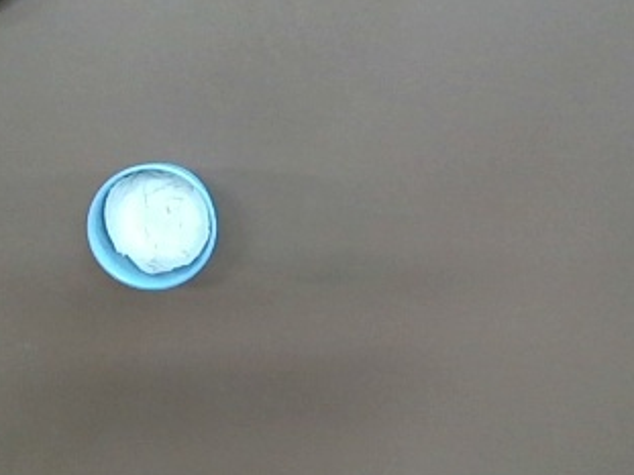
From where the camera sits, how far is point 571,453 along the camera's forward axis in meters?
0.654

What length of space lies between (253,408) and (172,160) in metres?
0.203

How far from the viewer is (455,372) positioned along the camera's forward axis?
0.631m

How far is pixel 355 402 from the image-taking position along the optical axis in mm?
627

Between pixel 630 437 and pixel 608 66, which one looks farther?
pixel 630 437

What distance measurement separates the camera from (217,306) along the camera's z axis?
0.601m

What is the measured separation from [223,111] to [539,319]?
295 millimetres

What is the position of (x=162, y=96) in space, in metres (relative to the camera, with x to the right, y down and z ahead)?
(-0.113, -0.102, 0.569)

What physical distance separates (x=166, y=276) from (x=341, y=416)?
205mm

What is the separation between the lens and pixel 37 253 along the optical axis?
1.902 ft

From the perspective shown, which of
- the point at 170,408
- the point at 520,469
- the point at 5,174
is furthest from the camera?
the point at 520,469

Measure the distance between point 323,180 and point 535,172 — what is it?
0.534 feet

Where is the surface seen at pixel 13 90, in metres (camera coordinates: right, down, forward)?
(-0.218, -0.106, 0.557)

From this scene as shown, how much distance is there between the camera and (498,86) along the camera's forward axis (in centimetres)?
59.3

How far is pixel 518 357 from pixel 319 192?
0.683 ft

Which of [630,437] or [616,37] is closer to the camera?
[616,37]

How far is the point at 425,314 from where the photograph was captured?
0.619 m

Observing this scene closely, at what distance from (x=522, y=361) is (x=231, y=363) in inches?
9.08

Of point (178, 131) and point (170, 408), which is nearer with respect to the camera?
point (178, 131)

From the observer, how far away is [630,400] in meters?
0.651

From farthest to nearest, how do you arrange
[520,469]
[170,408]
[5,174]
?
[520,469], [170,408], [5,174]

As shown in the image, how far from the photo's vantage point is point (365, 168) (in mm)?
594

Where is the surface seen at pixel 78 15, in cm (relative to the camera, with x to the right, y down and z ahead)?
(-17.0, -15.8, 55.2)
